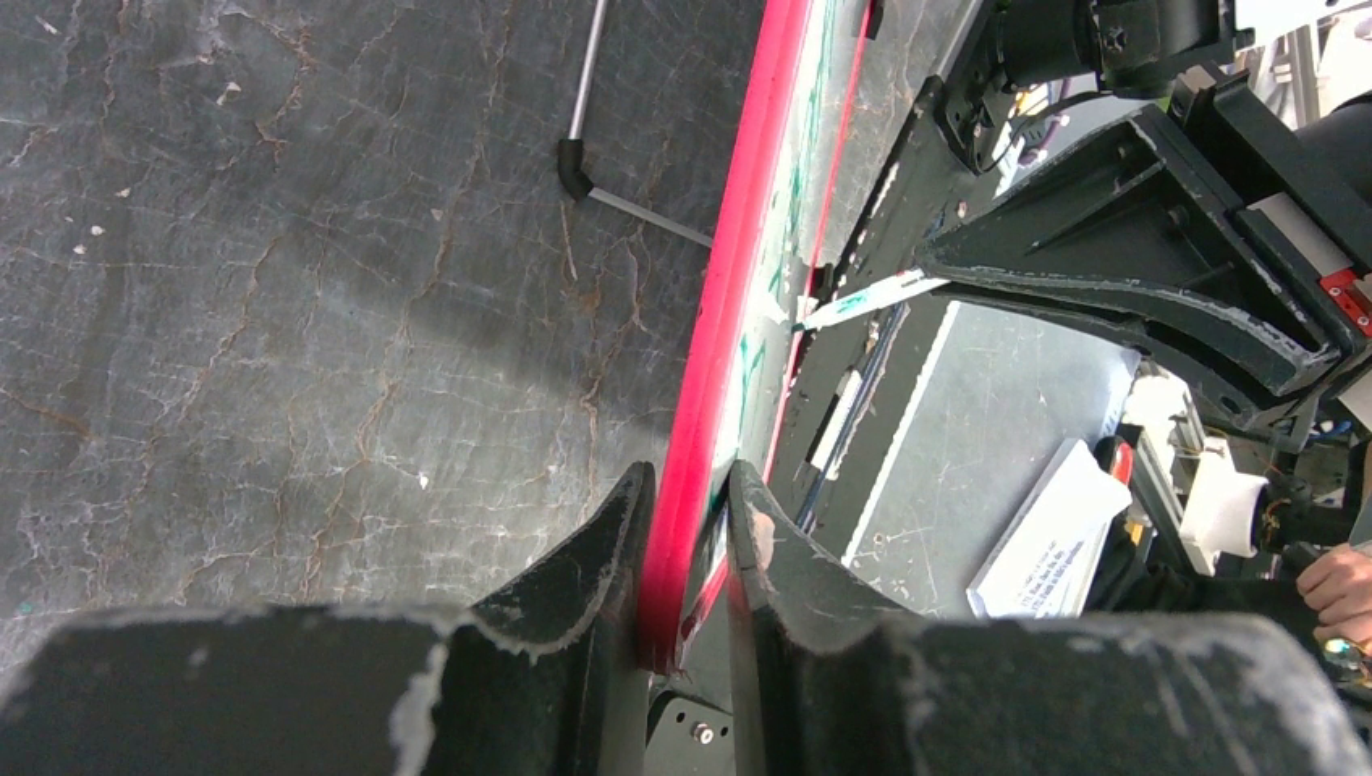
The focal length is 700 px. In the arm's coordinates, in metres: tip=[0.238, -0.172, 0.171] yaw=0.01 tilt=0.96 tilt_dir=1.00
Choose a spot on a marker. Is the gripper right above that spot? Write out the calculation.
Marker: at (906, 283)
Spot straight below the gripper: (431, 393)
Error right in the picture ≈ 0.139 m
Error up in the picture ≈ 0.043 m
Picture right, in the arm's axes = (cos(yaw), sin(yaw)) = (cos(0.01), sin(0.01)) = (1.000, 0.010)
Picture up, in the arm's axes = (-sin(yaw), cos(yaw)) = (-0.010, 1.000)
Move = error right × picture right + error up × picture up = 0.139 × (1.000, 0.010) + 0.043 × (-0.010, 1.000) = (0.139, 0.044) m
Target = tip + move = (0.238, -0.172) + (0.139, 0.044) = (0.377, -0.128) m
Distance to move = √(0.139² + 0.044²) = 0.146 m
Lined up (within 0.02 m)? 0.146 ≥ 0.02, so no
